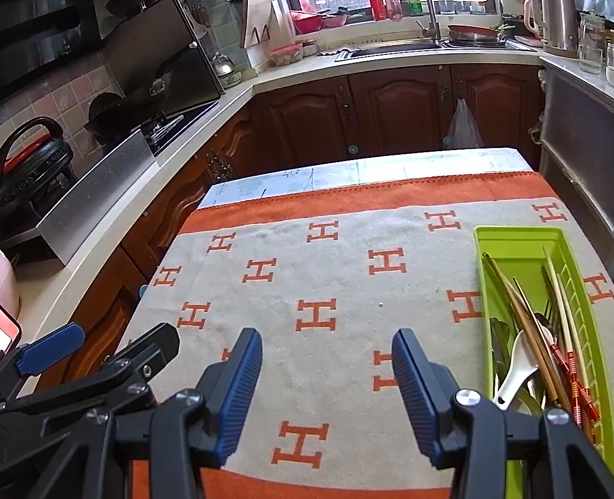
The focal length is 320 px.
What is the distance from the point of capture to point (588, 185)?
0.64 metres

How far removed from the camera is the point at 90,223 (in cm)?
50.3

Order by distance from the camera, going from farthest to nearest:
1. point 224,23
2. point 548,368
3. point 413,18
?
point 413,18 > point 224,23 > point 548,368

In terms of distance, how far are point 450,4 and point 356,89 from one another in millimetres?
853

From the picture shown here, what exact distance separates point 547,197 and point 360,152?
2.811 feet

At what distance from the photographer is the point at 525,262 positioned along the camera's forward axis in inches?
12.74

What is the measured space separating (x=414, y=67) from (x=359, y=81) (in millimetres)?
204

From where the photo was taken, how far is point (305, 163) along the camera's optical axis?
1.25m

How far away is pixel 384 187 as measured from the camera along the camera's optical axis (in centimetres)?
51.4

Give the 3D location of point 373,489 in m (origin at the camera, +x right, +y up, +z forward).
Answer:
(0.051, -0.199, 0.206)

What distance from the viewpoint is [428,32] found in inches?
43.98

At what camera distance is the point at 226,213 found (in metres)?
0.59

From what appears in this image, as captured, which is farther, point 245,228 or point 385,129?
point 385,129

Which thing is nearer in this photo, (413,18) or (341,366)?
(341,366)

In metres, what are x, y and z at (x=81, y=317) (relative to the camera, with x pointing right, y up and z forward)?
(-0.382, -0.112, 0.433)

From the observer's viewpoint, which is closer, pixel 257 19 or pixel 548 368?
pixel 548 368

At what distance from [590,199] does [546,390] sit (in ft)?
2.49

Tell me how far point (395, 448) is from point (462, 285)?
0.20 metres

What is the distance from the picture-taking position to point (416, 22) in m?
1.18

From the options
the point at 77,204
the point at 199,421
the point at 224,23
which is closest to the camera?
the point at 199,421

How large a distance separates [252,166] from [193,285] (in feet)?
2.35

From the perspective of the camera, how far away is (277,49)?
1261mm

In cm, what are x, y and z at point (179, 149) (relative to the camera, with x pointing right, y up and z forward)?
(-30.2, 23.3, 68.6)
